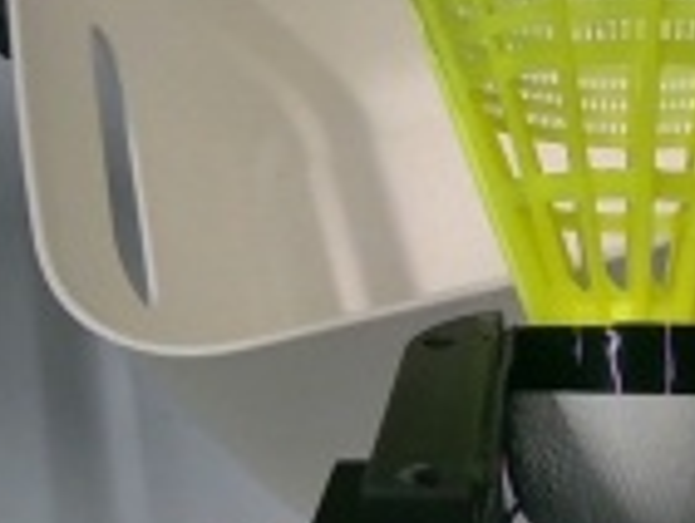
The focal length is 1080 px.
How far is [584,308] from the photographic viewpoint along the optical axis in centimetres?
9.7

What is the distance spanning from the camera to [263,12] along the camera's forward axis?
14.33 inches

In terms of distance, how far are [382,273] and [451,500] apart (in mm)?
292

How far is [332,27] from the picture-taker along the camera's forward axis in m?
0.376

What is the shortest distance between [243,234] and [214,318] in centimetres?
5.9

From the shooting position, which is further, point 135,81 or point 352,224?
point 352,224

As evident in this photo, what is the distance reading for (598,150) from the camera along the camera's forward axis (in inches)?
3.63

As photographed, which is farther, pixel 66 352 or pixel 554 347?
pixel 66 352

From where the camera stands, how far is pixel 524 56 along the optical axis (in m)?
0.090

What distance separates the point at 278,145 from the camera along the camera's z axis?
0.389 m

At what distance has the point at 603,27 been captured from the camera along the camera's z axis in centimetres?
8.7

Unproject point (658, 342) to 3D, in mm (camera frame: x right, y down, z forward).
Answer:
(27, 7, 91)

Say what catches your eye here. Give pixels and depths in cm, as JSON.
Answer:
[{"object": "white bin", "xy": [229, 194], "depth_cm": 35.0}, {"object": "yellow-green shuttlecock", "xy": [648, 46], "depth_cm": 8.6}]

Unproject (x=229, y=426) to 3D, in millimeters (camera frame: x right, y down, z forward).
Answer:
(-23, 34, 227)

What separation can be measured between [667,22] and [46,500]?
306mm

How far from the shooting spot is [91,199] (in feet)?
0.800

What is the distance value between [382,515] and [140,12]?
0.266 m

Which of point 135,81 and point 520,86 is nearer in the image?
point 520,86
